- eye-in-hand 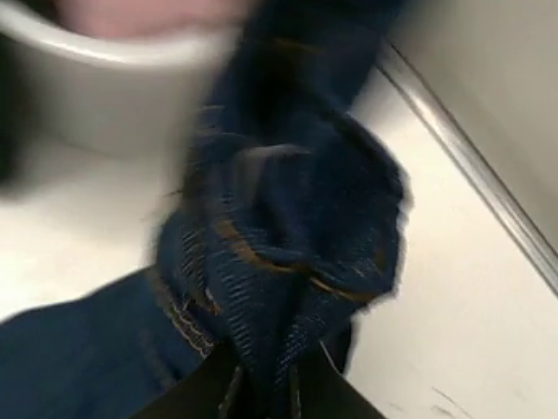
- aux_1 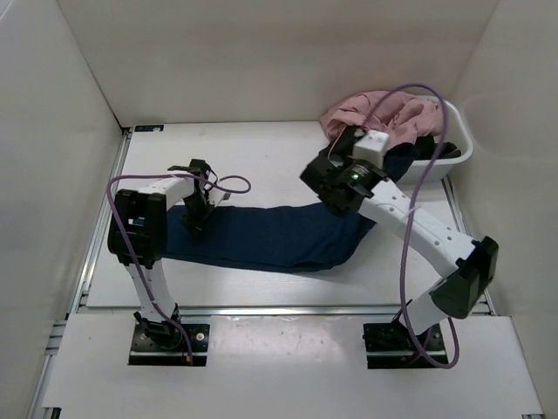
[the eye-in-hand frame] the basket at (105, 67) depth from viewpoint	33 centimetres
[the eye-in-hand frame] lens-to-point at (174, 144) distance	47 centimetres
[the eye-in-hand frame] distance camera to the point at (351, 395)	9 centimetres
